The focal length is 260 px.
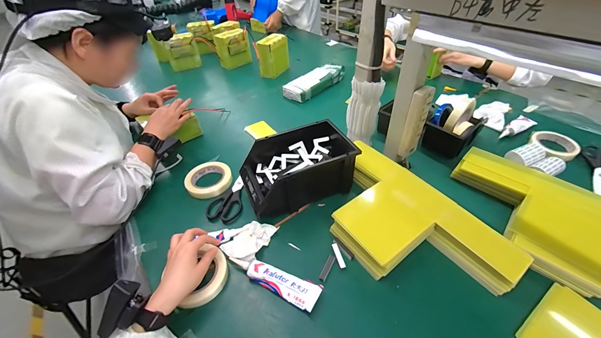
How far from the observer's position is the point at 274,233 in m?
0.55

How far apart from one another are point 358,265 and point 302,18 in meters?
1.64

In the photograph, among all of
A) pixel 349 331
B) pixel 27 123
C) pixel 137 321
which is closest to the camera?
pixel 137 321

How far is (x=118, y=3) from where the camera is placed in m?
0.60

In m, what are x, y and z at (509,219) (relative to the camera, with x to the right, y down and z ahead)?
(0.444, 0.106, 0.549)

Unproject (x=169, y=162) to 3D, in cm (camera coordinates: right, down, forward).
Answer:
(-37.8, -1.8, 74.4)

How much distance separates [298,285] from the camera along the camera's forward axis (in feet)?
1.50

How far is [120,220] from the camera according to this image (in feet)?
1.92

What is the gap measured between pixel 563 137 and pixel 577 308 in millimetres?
472

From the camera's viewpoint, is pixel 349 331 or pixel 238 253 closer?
pixel 349 331

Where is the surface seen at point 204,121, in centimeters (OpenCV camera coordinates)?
(-34.4, -17.0, 92.5)

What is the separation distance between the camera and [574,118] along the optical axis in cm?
79.3

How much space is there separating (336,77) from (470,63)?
1.596 ft

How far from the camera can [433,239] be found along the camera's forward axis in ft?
1.68

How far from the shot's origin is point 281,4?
1.57 metres

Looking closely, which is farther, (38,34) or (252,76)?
(252,76)

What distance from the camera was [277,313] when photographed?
0.44 meters

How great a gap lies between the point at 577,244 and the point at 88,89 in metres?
1.07

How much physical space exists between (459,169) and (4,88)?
966 mm

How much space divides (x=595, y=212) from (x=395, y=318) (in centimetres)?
44.6

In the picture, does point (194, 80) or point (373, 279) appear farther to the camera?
point (194, 80)

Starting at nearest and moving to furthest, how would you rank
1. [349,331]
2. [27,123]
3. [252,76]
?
[349,331], [27,123], [252,76]

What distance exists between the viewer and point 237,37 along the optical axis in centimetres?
120.5
